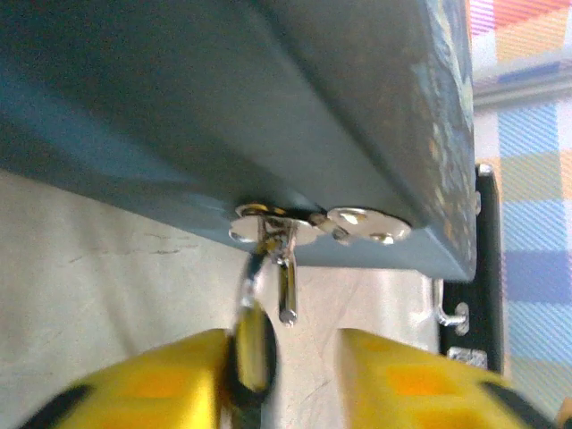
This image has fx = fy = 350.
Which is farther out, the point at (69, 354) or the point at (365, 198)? That's the point at (69, 354).
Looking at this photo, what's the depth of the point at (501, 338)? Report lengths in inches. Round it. That's 17 in.
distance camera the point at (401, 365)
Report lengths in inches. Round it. The camera is 3 in from the point at (401, 365).
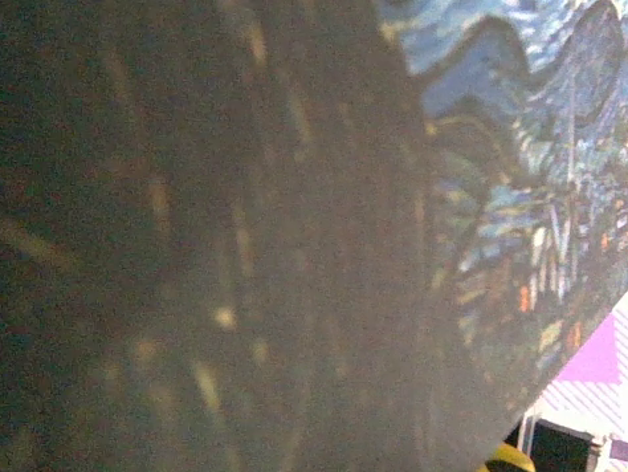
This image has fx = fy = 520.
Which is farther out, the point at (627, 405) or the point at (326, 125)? That's the point at (627, 405).
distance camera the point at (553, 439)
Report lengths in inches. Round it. The camera is 7 in from the point at (553, 439).
